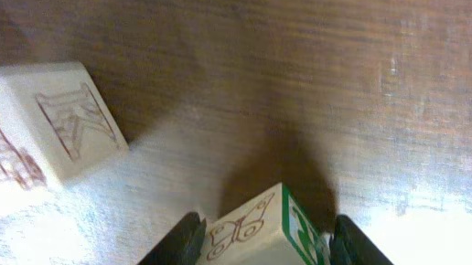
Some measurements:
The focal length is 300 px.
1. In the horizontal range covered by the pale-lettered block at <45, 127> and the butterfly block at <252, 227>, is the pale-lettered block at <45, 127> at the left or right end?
Left
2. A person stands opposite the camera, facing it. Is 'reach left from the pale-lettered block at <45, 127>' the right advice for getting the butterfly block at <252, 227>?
Yes
